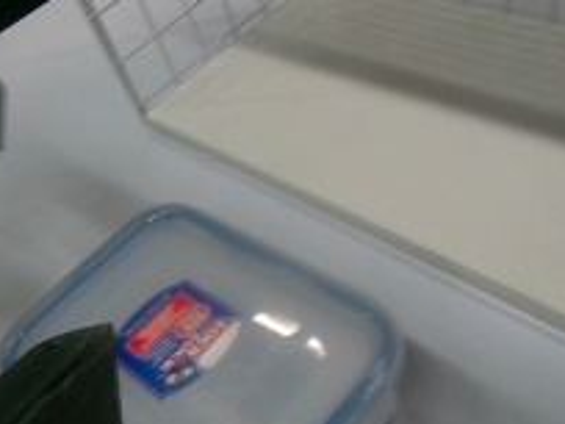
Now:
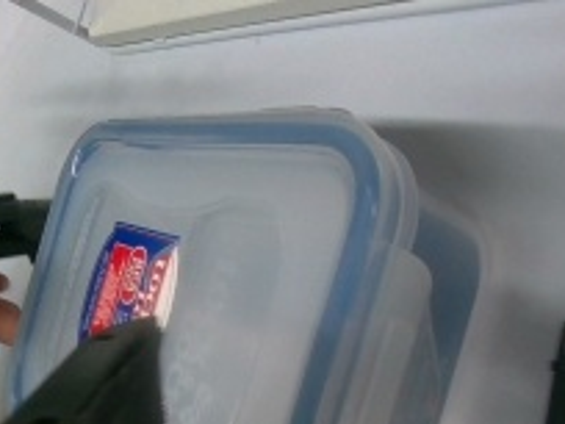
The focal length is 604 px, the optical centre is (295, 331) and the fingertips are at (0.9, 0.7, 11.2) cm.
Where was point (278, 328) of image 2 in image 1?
[299, 405]
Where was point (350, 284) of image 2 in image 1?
[356, 401]
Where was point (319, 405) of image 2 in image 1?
out of view
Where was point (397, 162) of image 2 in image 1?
[404, 350]
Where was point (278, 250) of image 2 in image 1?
[316, 360]
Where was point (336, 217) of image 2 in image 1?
[361, 360]
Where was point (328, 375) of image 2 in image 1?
out of view
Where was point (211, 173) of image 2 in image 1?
[280, 291]
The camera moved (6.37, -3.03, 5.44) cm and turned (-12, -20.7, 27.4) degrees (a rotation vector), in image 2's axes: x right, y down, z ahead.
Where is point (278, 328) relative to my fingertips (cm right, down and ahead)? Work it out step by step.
Match in image 1: (299, 405)
Lens distortion: small
Corrected for the turn = (299, 405) rotated by (12, 20.7, -27.4) degrees = (526, 217)
Shift in x = 526 - 278 = 248 px
Pixels from centre = 526 - 295 = 231 px
Depth = (focal length * move right - pixels from centre * move ahead) / shift = (604 * 6.37 - 231 * 5.44) / 248 = (3847.48 - 1256.64) / 248 = 2590.84 / 248 = 10.4 cm
Right of the camera = (x - centre x) * depth / focal length = (278 - 295) * 10.4 / 604 = -0.3 cm
Down from the camera = (y - centre y) * depth / focal length = (328 - 331) * 10.4 / 604 = -0.1 cm
From the fingertips = (right, down, depth) - fingertips = (-0.3, -0.1, 10.4) - (0.9, 0.7, 11.2) = (-1.2, -0.8, -0.8) cm
Between the fingers? yes
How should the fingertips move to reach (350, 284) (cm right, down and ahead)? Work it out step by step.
Match in image 1: (356, 401)
Lens distortion: small
Corrected for the turn = (356, 401) rotated by (12, 20.7, -27.4) degrees = (586, 182)
Shift in x = 586 - 350 = 236 px
Pixels from centre = 586 - 295 = 291 px
Depth = (focal length * move right - pixels from centre * move ahead) / shift = (604 * 6.37 - 291 * 5.44) / 236 = (3847.48 - 1583.04) / 236 = 2264.44 / 236 = 9.6 cm
Right of the camera = (x - centre x) * depth / focal length = (350 - 295) * 9.6 / 604 = 0.9 cm
Down from the camera = (y - centre y) * depth / focal length = (284 - 331) * 9.6 / 604 = -0.7 cm
From the fingertips = (right, down, depth) - fingertips = (0.9, -0.7, 9.6) - (0.9, 0.7, 11.2) = (0.0, -1.4, -1.6) cm
Between the fingers? no
